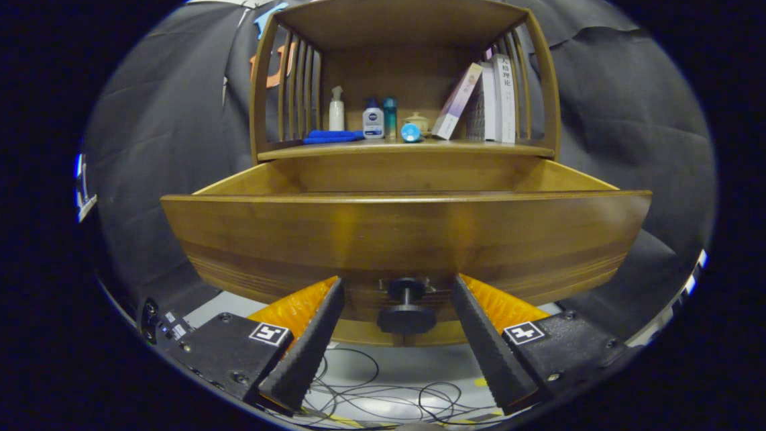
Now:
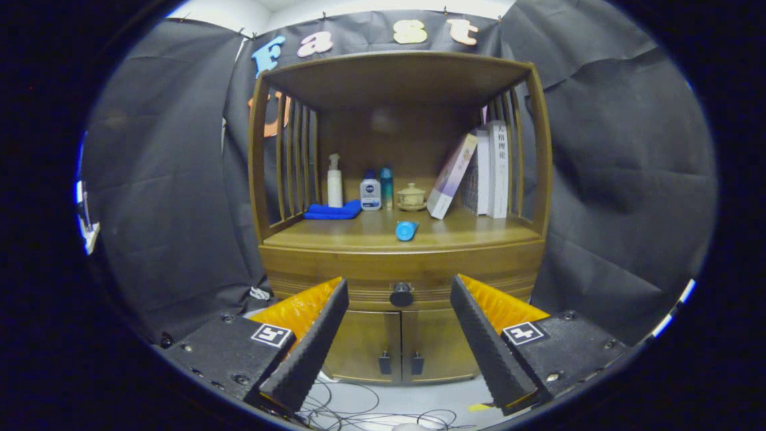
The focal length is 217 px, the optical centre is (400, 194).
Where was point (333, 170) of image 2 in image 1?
[335, 102]
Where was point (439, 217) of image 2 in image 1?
[444, 137]
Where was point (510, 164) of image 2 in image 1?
[516, 91]
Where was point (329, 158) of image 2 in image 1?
[332, 91]
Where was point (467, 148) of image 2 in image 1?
[472, 74]
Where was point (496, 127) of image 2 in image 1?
[500, 59]
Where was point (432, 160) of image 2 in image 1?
[436, 94]
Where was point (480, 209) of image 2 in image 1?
[487, 134]
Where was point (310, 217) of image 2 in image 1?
[310, 142]
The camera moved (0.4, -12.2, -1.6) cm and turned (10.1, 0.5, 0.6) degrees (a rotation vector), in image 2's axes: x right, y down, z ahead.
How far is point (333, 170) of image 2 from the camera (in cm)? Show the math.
In image 1: (335, 102)
Lens distortion: too large to triangulate
Depth ≈ 63.7 cm
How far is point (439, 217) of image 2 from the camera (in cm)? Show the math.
In image 1: (444, 137)
Lens distortion: too large to triangulate
Depth ≈ 51.0 cm
